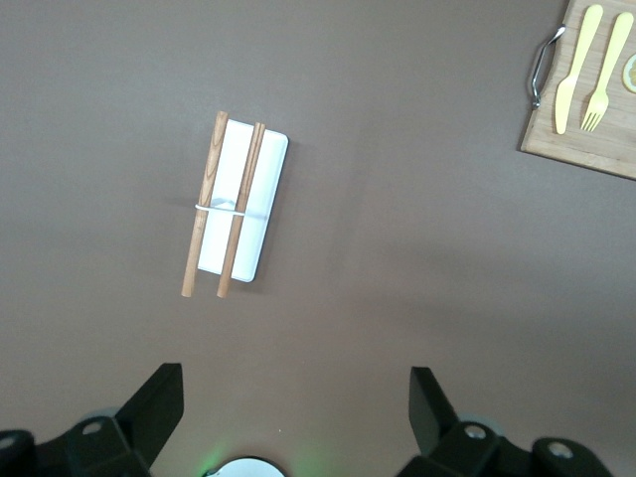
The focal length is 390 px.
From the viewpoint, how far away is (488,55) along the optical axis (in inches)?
21.85

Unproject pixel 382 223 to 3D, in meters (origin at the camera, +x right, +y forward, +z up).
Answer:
(0.095, 0.603, 0.030)

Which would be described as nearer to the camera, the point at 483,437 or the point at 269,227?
the point at 483,437

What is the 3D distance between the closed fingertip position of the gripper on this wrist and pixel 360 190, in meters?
0.459

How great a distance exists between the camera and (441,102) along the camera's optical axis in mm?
569

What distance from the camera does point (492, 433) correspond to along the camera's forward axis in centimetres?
10.6

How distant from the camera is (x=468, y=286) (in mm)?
614

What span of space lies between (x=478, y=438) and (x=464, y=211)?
0.533 metres

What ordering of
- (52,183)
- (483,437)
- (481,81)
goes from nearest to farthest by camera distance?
(483,437), (481,81), (52,183)

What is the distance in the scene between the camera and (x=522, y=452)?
0.105 m

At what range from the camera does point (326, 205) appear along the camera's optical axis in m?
0.601

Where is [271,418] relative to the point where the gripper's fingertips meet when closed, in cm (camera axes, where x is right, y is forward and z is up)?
(-7.6, 50.3, -24.4)

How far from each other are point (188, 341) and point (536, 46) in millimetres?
706

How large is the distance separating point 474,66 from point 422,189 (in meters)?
0.191

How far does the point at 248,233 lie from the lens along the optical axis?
0.611 metres

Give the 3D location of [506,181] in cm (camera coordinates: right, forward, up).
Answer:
(28.2, 58.4, 9.3)

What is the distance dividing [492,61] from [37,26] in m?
0.675

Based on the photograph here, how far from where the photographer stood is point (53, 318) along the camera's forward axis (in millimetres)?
651

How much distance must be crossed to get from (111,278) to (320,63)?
480 millimetres

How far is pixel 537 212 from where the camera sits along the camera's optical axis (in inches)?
23.20

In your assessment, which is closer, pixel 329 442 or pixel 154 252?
pixel 154 252

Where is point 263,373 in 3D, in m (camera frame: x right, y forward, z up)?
(-0.097, 0.653, -0.222)

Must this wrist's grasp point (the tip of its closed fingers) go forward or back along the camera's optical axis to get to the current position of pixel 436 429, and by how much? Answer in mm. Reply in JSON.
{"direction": "back", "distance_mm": 48}

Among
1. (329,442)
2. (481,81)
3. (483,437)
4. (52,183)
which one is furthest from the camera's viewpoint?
(329,442)

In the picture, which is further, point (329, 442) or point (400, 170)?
point (329, 442)

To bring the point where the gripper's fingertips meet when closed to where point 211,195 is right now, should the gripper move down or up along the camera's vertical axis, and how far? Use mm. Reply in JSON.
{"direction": "up", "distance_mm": 121}

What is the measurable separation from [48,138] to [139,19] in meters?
0.234
